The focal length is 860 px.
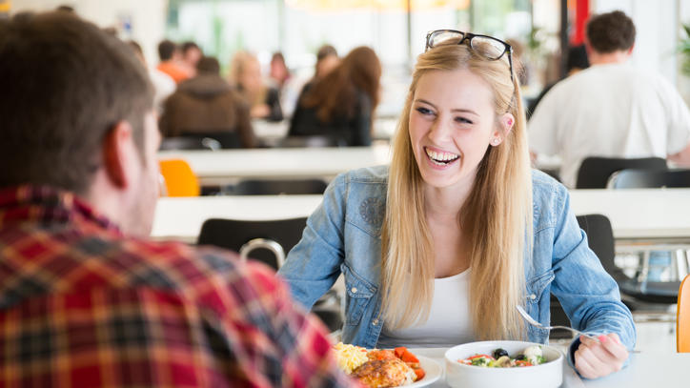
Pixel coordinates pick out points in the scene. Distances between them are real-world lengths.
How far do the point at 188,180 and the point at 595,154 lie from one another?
6.53 ft

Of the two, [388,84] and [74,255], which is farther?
[388,84]

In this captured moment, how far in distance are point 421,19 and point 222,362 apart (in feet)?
48.8

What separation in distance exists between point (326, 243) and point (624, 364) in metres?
0.66

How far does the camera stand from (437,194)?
188cm

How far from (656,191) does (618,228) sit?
76cm

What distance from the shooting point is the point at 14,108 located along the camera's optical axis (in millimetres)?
724

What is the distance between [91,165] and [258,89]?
8338 millimetres

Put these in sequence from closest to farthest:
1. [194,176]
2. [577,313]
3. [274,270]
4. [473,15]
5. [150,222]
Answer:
[150,222] < [577,313] < [274,270] < [194,176] < [473,15]

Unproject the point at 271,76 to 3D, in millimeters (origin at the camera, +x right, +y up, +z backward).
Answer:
(-1031, 1636, -12008)

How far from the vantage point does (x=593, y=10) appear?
889 cm

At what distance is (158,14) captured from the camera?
14.3 m

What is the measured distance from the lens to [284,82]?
38.2 ft

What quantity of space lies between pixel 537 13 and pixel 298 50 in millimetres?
4412

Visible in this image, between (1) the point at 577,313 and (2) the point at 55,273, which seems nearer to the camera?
(2) the point at 55,273

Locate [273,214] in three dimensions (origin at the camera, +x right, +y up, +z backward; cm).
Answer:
(-24, -7, -295)

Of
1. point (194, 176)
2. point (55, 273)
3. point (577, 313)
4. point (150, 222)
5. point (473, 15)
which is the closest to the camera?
point (55, 273)

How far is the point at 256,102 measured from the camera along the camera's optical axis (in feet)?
29.7

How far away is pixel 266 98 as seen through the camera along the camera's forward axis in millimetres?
9539

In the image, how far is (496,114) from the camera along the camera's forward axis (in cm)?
183

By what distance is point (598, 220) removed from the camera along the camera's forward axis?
2.26m

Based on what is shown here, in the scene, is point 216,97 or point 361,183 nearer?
point 361,183

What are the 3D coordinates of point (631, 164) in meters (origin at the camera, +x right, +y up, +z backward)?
(1.24, 0.13, -3.72)
